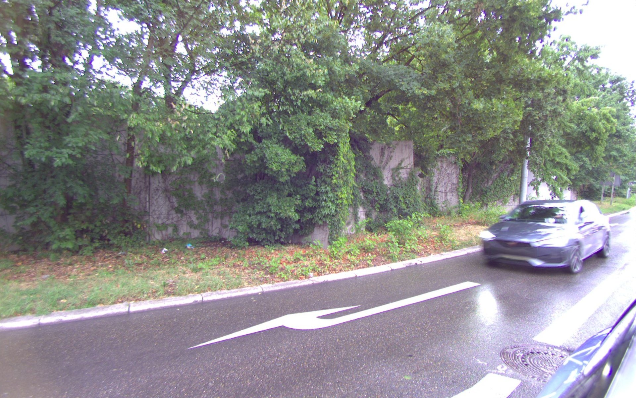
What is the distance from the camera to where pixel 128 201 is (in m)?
8.54

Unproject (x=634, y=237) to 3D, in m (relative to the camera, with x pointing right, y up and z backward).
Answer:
(11.45, -1.45, -11.74)

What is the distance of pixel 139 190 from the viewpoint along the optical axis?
28.2 ft

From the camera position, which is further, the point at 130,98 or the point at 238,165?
the point at 238,165

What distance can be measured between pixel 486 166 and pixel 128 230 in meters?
15.9

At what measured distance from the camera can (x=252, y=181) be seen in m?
8.60

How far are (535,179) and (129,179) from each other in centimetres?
2421

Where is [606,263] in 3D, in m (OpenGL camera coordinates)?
(6.61, -1.49, -7.43)

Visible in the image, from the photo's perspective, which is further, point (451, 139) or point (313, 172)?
point (451, 139)

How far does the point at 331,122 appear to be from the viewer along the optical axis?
7105mm

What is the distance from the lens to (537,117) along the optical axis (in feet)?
50.5

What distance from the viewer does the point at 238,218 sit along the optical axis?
791cm

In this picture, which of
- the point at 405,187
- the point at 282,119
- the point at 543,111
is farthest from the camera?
the point at 543,111

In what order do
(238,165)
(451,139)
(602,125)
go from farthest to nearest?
1. (602,125)
2. (451,139)
3. (238,165)

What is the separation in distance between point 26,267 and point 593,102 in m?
38.6

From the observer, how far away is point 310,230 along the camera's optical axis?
29.2 feet

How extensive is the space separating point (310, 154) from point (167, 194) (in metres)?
4.02

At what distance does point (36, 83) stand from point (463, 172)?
15.4 metres

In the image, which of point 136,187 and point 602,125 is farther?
point 602,125

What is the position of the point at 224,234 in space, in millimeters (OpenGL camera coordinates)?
(-2686, -1129, -9864)

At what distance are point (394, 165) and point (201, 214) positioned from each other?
272 inches

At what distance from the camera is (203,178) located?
9.57 meters

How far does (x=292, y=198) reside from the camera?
7717 mm
